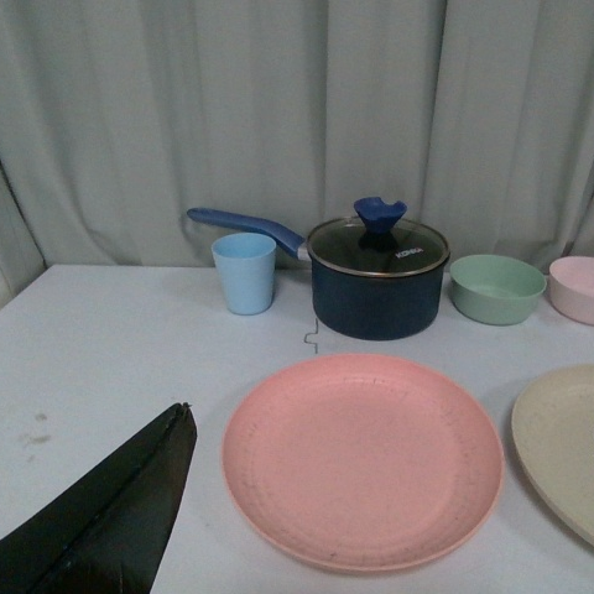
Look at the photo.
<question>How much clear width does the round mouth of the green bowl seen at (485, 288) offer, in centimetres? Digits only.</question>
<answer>10.8</answer>
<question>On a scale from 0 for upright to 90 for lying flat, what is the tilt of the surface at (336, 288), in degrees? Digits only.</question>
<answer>8</answer>
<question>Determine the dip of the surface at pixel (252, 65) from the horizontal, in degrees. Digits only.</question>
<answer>85</answer>
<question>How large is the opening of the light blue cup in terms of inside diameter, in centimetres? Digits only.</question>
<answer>6.9</answer>
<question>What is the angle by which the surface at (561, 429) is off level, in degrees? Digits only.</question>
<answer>5</answer>
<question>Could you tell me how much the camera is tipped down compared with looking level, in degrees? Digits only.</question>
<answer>30</answer>
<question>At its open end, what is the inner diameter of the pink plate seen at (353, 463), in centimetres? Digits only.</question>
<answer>21.3</answer>
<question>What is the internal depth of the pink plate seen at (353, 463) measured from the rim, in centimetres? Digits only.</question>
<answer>2.8</answer>
